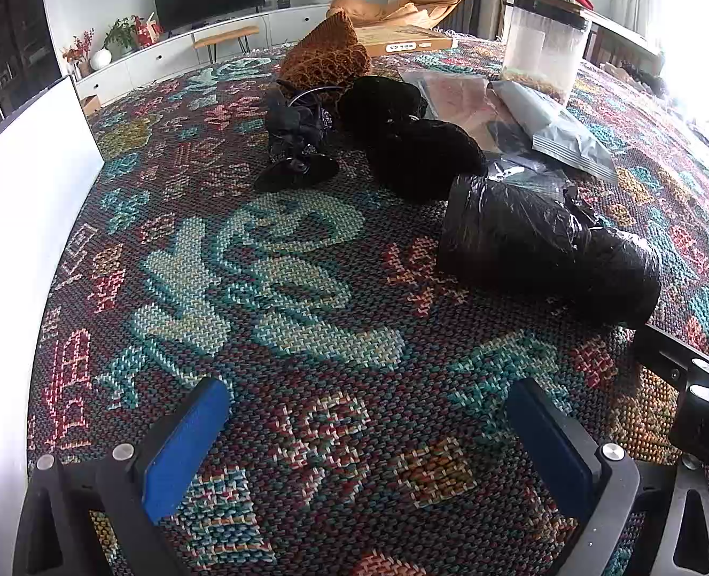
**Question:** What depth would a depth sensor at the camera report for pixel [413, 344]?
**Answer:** about 0.123 m

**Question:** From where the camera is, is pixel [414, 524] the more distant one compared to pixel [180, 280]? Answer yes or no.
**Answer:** no

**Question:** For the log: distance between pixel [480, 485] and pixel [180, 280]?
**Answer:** about 0.152 m

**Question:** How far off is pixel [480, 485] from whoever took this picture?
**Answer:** about 0.089 m

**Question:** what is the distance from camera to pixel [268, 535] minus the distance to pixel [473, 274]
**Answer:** about -0.049 m

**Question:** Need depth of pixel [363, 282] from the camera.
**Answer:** about 0.140 m

